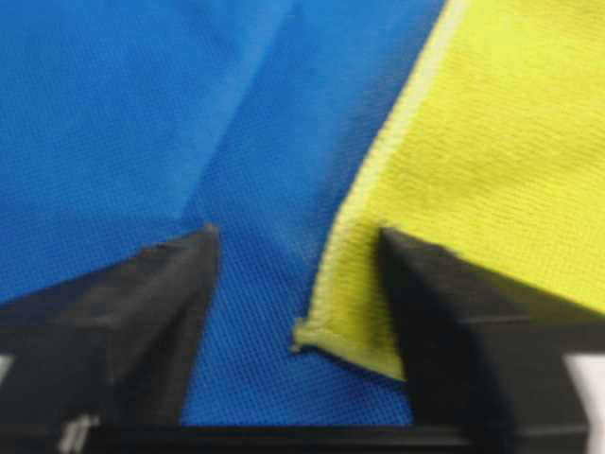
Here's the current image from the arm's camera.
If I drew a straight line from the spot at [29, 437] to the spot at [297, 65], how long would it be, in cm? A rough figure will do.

approximately 12 cm

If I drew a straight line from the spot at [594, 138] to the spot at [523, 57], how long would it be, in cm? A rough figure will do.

approximately 3 cm

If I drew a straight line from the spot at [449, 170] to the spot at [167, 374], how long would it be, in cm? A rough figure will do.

approximately 9 cm

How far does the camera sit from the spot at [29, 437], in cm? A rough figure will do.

approximately 8 cm

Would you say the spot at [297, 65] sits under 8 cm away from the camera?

no

